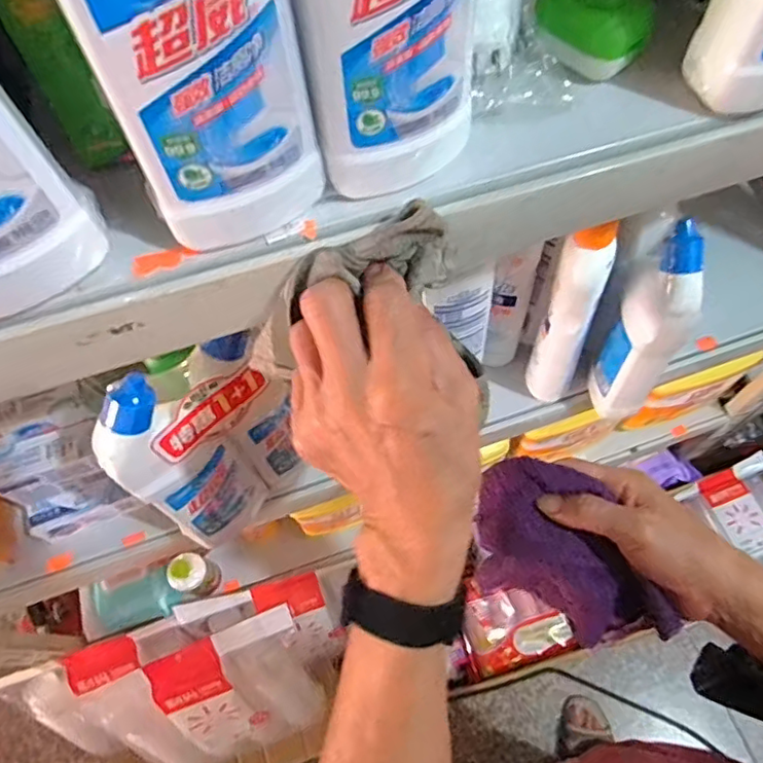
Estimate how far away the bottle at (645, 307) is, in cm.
55.7
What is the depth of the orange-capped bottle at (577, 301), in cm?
56.3
